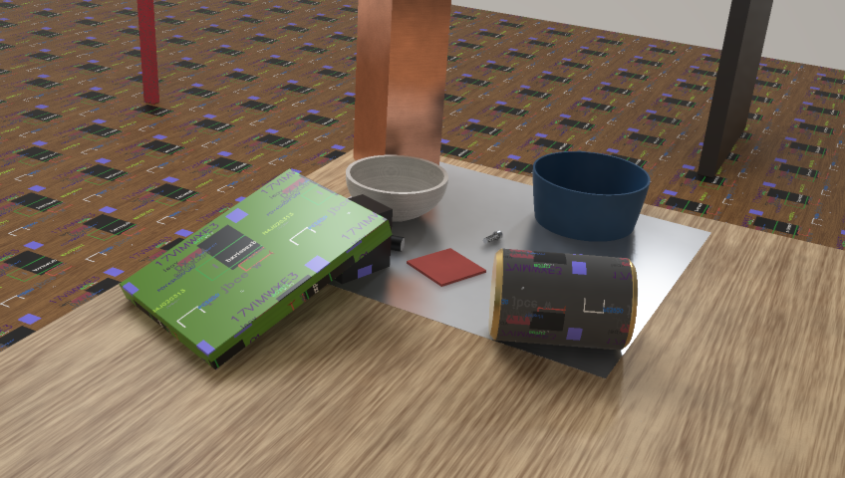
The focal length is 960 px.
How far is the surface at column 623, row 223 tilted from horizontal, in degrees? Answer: Approximately 80 deg
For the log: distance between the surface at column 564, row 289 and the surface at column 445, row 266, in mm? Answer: Approximately 174 millimetres
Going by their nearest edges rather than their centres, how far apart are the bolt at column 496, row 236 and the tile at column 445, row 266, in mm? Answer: Approximately 36 millimetres
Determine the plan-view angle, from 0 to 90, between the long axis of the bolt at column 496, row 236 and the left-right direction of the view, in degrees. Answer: Approximately 48 deg
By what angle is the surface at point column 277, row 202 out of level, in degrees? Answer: Approximately 20 deg
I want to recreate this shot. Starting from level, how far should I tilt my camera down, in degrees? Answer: Approximately 26 deg
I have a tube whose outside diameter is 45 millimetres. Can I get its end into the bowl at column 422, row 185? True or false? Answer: True
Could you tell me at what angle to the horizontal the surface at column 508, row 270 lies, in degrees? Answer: Approximately 30 deg
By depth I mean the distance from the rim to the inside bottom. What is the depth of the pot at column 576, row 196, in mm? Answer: Approximately 45 millimetres
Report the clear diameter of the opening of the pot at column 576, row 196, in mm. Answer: Approximately 115 millimetres
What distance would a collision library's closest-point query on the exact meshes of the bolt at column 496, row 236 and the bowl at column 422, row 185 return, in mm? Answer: Approximately 61 millimetres
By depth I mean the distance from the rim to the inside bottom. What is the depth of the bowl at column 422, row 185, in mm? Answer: Approximately 37 millimetres
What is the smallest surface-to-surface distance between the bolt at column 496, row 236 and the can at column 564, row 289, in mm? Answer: Approximately 129 millimetres
